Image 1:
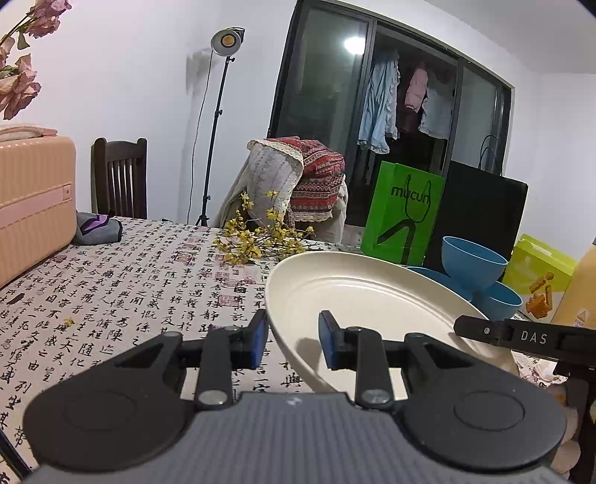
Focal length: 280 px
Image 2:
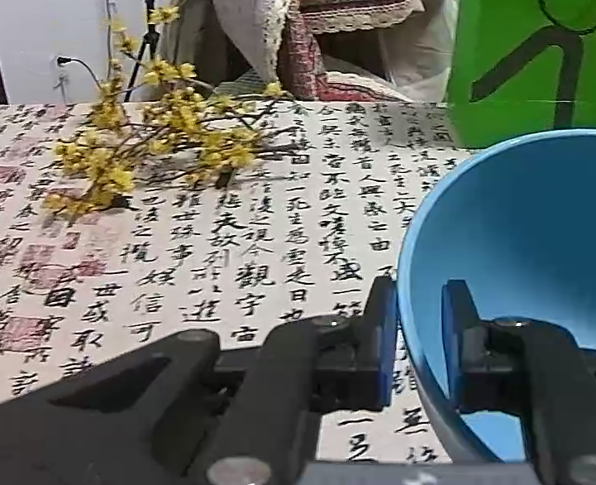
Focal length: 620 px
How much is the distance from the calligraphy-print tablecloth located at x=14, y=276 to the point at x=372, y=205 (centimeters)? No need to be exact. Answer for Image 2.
31 cm
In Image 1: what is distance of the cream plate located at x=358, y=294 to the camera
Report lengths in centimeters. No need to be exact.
22 cm
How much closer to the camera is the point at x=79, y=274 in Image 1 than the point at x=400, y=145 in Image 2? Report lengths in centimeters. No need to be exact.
23 cm
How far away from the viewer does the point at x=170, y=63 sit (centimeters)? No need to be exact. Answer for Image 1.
116 cm
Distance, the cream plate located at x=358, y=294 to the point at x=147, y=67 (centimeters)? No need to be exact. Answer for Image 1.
132 cm
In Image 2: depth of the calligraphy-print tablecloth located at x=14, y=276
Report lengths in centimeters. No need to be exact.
46 cm
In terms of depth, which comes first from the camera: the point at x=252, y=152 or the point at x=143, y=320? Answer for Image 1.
the point at x=143, y=320
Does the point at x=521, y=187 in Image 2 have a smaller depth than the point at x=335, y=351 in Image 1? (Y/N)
N
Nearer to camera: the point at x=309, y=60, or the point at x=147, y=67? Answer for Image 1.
the point at x=147, y=67
